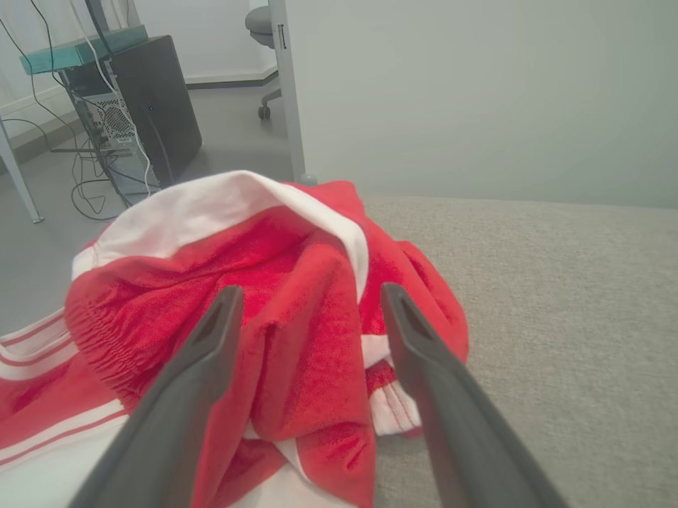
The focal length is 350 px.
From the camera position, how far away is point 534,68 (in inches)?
20.18

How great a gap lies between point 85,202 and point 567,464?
1.647 metres

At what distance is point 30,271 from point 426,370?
4.526ft

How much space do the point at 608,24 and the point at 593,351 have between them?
1.612 ft

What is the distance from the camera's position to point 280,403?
115 millimetres

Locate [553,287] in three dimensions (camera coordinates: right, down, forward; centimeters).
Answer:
(13.8, 2.2, 23.0)

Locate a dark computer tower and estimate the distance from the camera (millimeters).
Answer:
[155,106], 1177 millimeters

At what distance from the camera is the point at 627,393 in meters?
0.168

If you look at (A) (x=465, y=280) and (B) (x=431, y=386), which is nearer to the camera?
(B) (x=431, y=386)

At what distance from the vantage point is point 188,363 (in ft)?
0.237

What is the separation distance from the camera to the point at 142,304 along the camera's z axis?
0.134 metres

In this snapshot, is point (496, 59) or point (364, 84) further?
point (364, 84)

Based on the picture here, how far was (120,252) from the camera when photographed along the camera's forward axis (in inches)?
5.58

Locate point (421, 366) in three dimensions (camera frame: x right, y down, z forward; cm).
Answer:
(1.8, 2.4, 7.5)

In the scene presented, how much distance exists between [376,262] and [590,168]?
0.572m

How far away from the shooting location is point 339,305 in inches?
4.82

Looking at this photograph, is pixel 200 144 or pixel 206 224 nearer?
pixel 206 224

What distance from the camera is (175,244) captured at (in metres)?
0.138
